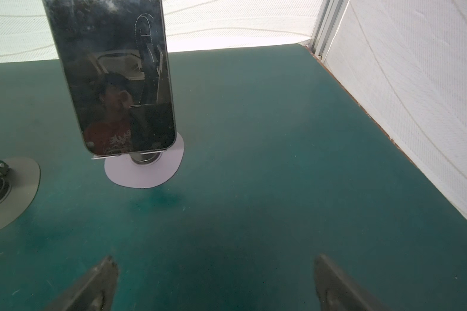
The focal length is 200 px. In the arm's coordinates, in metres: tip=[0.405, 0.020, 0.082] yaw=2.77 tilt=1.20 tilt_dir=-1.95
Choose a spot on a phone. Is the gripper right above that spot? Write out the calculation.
Phone: pixel (105, 16)
Going straight down, the gripper lands at: (211, 293)
Error right in the picture ~ -0.070 m
Error up in the picture ~ 0.125 m
Picture right, in the arm's axes = (cos(yaw), sin(yaw)) = (cos(2.77), sin(2.77)) = (-0.932, 0.363)
Picture up, in the arm's axes = (-sin(yaw), cos(yaw)) = (-0.363, -0.932)
Move = error right * picture right + error up * picture up = -0.070 * (-0.932, 0.363) + 0.125 * (-0.363, -0.932) = (0.020, -0.142) m
Target = tip + move = (0.405, 0.020) + (0.020, -0.142) = (0.425, -0.122) m
Length of the move = sqrt(0.020**2 + (-0.142)**2) = 0.143 m
Lined up (within 0.02 m)? 0.143 >= 0.02, so no
